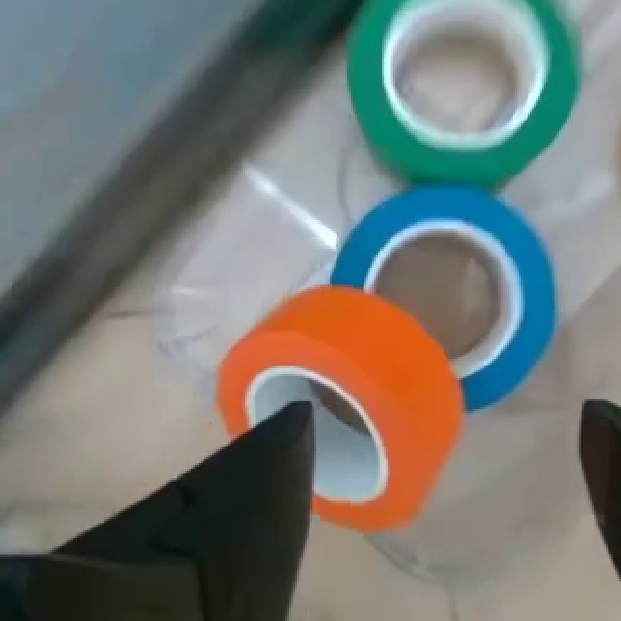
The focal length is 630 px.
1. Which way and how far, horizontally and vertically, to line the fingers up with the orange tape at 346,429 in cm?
2.0 to the left and 2.5 down
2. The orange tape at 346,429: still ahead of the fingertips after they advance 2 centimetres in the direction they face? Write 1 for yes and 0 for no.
1
